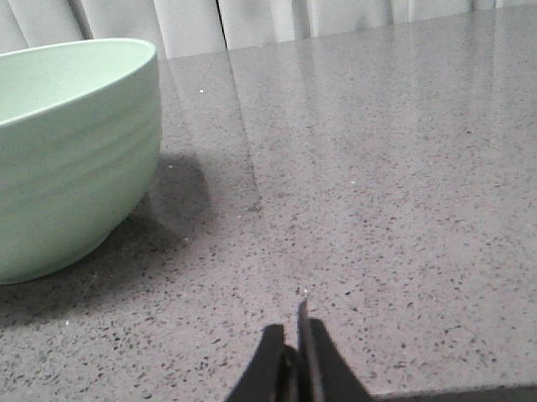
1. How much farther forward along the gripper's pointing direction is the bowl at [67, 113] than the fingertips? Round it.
4 inches.
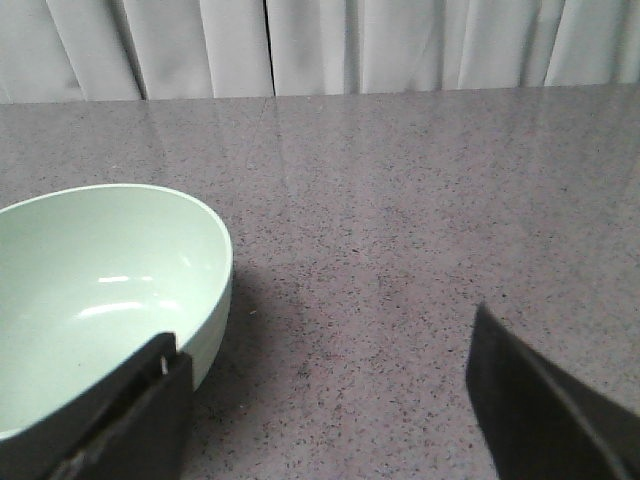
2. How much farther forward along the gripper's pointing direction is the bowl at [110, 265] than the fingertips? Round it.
10 inches.
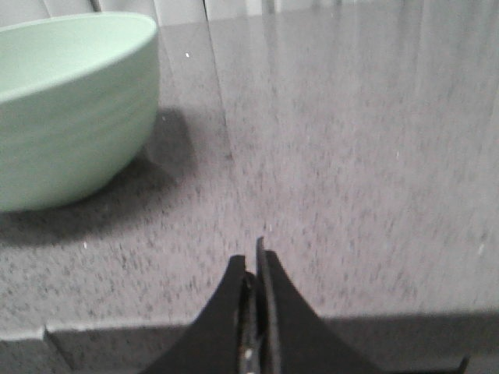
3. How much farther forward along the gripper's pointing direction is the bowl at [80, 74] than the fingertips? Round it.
4 inches.
